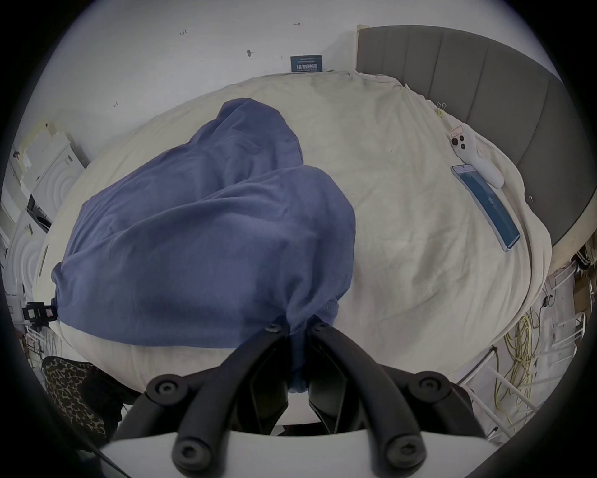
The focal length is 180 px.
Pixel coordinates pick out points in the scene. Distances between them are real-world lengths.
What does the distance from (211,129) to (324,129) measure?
0.632ft

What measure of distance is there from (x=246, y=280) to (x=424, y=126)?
39.4 cm

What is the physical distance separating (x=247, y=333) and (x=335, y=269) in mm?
85

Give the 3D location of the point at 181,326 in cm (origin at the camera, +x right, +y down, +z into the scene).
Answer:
(-10.9, 8.0, 12.7)

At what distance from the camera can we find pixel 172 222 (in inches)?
5.95

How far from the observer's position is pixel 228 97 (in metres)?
0.43

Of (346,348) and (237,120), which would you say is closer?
(346,348)

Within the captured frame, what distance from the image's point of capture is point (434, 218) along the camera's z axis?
0.15 metres

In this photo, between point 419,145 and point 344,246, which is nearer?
point 344,246

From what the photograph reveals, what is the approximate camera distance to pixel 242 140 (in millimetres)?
222

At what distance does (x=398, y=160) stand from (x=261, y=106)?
0.24 m

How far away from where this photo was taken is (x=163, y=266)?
0.472ft

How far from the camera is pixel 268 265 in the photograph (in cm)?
13.5

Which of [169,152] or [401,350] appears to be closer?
[401,350]

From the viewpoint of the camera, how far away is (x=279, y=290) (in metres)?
0.13

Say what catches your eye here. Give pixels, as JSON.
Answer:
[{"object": "phone", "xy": [486, 208]}]

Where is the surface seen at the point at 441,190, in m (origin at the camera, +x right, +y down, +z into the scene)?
(0.177, -0.061, 0.168)

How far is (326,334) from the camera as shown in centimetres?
7.7
